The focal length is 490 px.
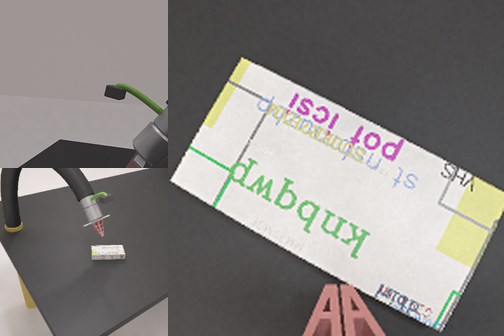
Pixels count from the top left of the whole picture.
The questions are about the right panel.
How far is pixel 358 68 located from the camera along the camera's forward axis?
24.8 cm

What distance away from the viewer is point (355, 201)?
0.211m

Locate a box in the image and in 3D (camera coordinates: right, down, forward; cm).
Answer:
[342,192], at (0.3, 1.1, 21.2)

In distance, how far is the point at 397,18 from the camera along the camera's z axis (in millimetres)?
252

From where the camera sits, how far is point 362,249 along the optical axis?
208 mm

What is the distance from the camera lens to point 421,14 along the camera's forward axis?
9.90 inches

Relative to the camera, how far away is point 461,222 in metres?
0.208
